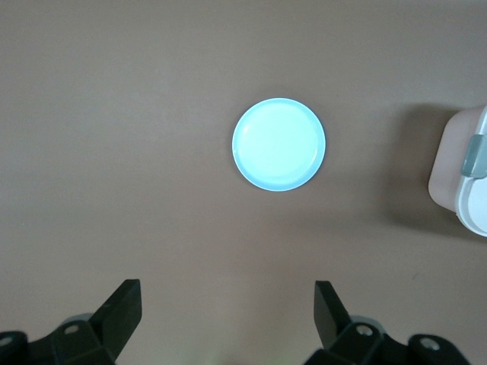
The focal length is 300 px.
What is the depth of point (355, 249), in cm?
63.3
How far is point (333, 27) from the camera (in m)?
0.568
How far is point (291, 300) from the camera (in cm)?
66.0
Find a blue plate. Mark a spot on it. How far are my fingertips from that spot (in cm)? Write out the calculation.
Where the fingertips would meet: pixel (227, 297), depth ≈ 16.4 cm
Blue plate: pixel (279, 140), depth ≈ 59.9 cm
Ahead = object depth - fingertip depth = 59.9 - 16.4 = 43.5 cm
Right of the fingertips ≈ 7.9 cm
Down from the fingertips ≈ -15.4 cm
Distance = √(ahead² + right² + down²) = √(43.5² + 7.9² + (-15.4)²) = 46.8 cm
